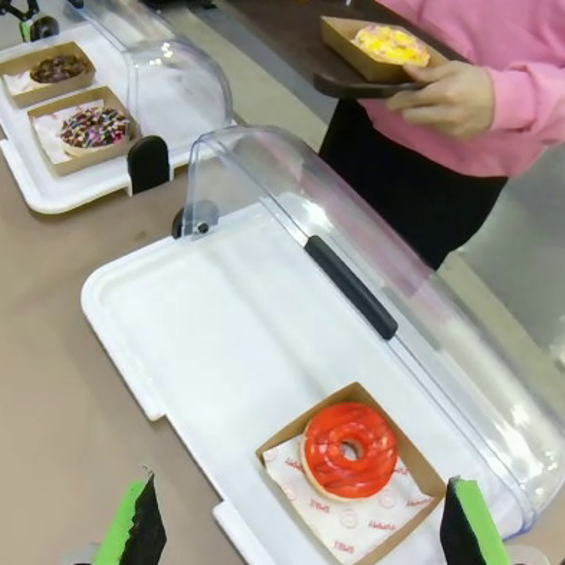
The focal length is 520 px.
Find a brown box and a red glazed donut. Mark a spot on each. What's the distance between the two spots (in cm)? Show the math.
Brown box: at (426, 476), depth ≈ 48.4 cm
Red glazed donut: at (355, 426), depth ≈ 47.9 cm
Offset across the image ≈ 8.8 cm
Depth offset = 48.4 - 47.9 = 0.5 cm
Total distance = √(offset across the image² + depth offset²) = √(8.8² + 0.5²) = 8.8 cm
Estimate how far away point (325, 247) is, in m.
0.361
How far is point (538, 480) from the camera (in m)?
0.336
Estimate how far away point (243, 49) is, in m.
2.396
